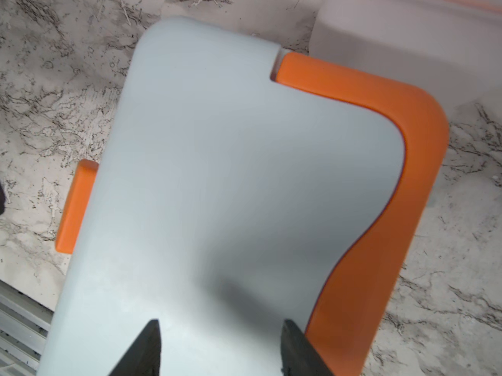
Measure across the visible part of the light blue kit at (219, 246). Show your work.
Real size ~ 17.0 cm
Opposite edges: (65, 207), (392, 290)
Size in pixels = sqrt((392 - 65)**2 + (290 - 207)**2) = 337 px
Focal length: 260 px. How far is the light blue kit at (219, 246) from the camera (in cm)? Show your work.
Depth = focal length * real size / size in pixels = 260 * 17.0 / 337 = 13.1 cm
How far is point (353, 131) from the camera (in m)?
0.110
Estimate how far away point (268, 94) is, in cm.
11.6
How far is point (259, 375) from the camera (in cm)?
11.9
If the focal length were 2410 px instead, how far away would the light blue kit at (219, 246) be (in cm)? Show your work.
Depth = focal length * real size / size in pixels = 2410 * 17.0 / 337 = 121.6 cm
